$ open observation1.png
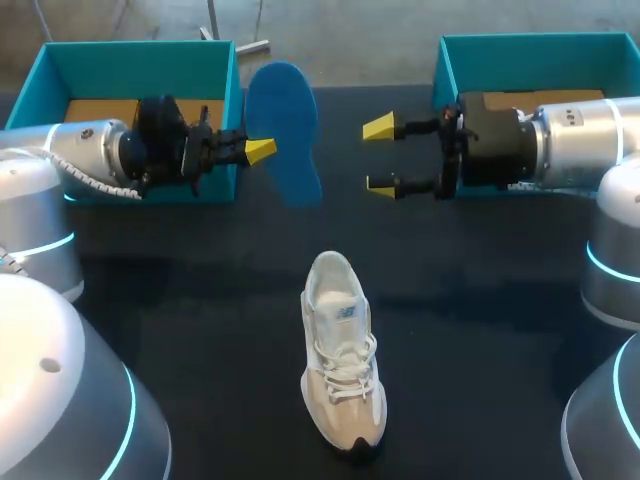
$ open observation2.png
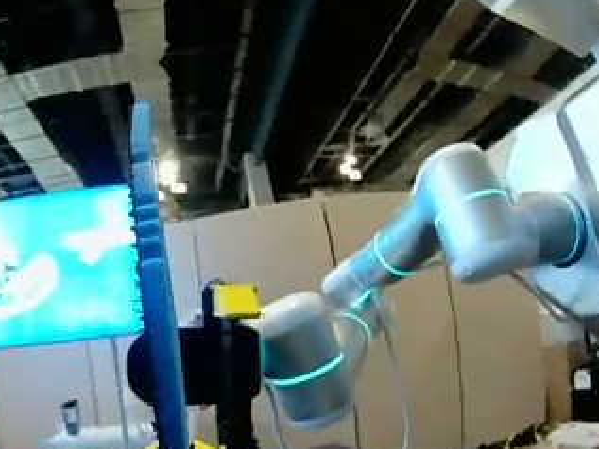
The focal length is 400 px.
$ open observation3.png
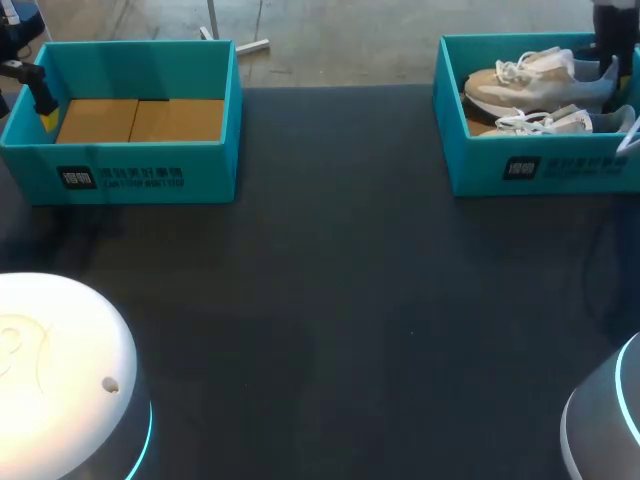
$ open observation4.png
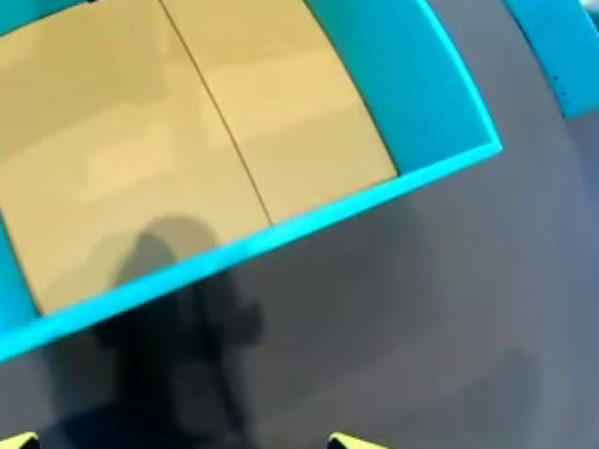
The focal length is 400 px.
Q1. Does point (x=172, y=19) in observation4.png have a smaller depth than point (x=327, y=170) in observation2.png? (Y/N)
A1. Y

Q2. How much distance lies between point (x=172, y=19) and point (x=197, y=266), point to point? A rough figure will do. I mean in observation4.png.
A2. 1 foot

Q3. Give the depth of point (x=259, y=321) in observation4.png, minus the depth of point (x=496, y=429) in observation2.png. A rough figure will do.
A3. -7 feet

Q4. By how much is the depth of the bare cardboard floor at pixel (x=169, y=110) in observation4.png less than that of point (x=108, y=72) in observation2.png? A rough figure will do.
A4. 15 feet

